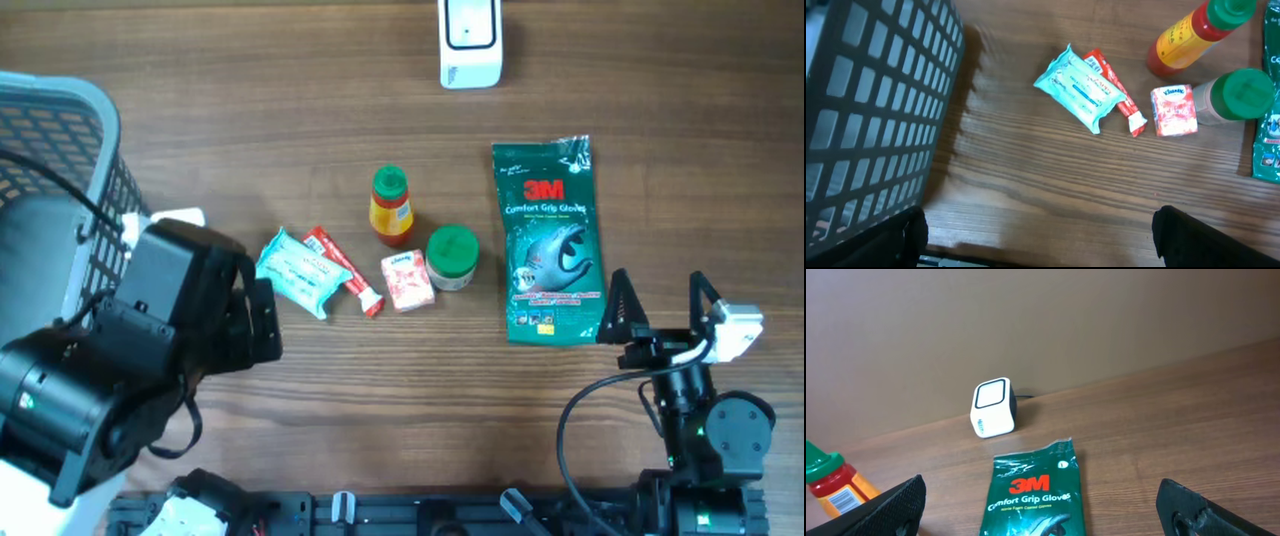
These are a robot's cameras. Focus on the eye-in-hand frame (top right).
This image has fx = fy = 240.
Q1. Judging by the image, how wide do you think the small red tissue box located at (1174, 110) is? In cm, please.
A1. 5.9cm.

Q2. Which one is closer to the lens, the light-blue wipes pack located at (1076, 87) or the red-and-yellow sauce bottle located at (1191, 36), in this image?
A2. The red-and-yellow sauce bottle.

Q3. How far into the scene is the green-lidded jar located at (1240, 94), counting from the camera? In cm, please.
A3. 29.9cm.

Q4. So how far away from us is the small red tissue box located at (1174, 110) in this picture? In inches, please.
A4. 14.0in.

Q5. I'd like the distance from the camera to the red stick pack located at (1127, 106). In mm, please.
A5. 373mm.

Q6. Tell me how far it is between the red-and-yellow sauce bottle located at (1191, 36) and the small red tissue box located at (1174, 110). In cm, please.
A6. 11.4cm.

